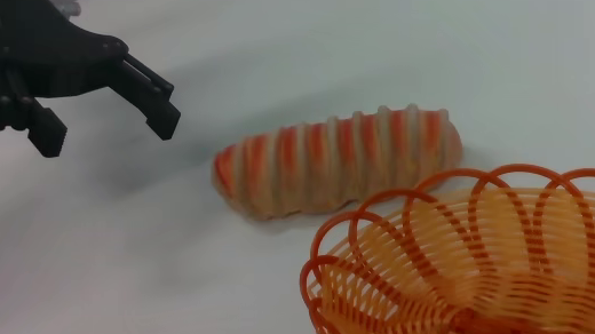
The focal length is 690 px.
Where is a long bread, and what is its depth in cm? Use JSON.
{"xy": [341, 153], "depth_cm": 39.9}
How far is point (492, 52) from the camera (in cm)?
57.2
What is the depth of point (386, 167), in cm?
39.7
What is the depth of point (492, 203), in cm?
35.4
